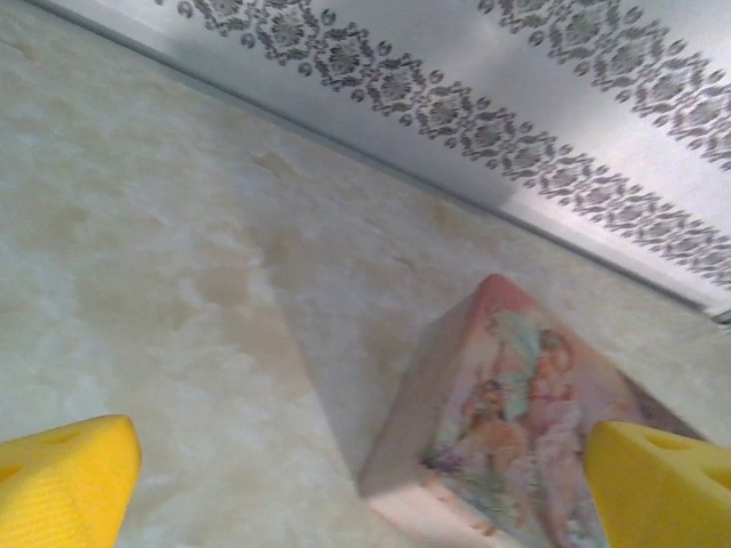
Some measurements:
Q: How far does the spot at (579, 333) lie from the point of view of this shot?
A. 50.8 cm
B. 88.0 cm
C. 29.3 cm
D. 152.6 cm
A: A
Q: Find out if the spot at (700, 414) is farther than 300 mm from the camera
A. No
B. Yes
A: B
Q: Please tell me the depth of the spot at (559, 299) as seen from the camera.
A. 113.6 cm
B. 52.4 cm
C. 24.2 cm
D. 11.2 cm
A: B
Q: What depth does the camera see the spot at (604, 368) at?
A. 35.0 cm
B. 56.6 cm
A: A
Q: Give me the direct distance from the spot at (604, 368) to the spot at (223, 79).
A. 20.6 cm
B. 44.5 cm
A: B
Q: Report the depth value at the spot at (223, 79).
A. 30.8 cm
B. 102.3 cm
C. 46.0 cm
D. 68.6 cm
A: C
